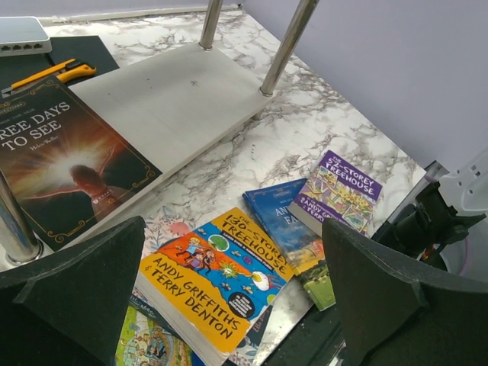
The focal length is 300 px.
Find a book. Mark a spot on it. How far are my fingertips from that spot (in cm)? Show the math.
Where the fingertips would meet: at (233, 224), depth: about 14.9 cm
Book: at (210, 281), depth: about 32.6 cm
Forward = object depth - fingertip depth = 32.6 - 14.9 = 17.7 cm
Right of the fingertips: about -3.2 cm
Down from the fingertips: about 8.5 cm
Distance = sqrt(forward^2 + right^2 + down^2) = sqrt(17.7^2 + (-3.2)^2 + 8.5^2) = 19.9 cm
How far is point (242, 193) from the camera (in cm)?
50.7
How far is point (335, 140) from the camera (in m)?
0.683
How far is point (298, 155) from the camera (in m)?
0.611
